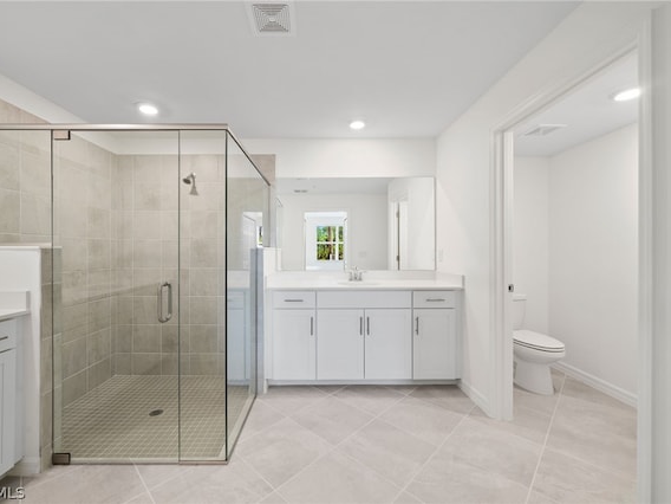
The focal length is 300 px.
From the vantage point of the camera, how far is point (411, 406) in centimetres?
240

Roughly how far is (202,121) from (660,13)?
9.06 ft

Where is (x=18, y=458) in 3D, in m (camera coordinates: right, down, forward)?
(-1.64, 1.06, 1.48)

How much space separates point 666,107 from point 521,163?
2.42 m

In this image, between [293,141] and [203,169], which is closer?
[203,169]

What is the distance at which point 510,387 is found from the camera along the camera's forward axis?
2.22 meters

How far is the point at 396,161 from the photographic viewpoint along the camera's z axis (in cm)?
313

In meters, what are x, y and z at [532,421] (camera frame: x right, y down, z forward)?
(1.36, 1.18, 2.20)

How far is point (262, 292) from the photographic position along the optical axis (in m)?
2.60

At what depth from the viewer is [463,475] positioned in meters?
1.65

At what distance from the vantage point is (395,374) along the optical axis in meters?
2.68

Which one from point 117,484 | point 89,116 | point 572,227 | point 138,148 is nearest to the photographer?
point 117,484

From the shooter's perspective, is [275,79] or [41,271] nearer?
[41,271]

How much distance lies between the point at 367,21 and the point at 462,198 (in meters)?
1.60

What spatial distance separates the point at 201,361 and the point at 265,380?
0.89 m

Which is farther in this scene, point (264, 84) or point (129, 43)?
point (264, 84)

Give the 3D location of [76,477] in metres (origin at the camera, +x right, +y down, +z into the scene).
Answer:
(-1.37, 1.19, 1.53)

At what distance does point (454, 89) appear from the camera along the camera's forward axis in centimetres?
219

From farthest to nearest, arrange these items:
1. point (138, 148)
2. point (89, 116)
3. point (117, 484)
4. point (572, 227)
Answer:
point (572, 227) > point (89, 116) > point (138, 148) > point (117, 484)

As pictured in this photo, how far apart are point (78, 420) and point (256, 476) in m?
1.19

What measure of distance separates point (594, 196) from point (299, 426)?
10.6 feet

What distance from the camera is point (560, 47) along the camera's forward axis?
1625 millimetres

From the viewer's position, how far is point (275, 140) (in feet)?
9.98
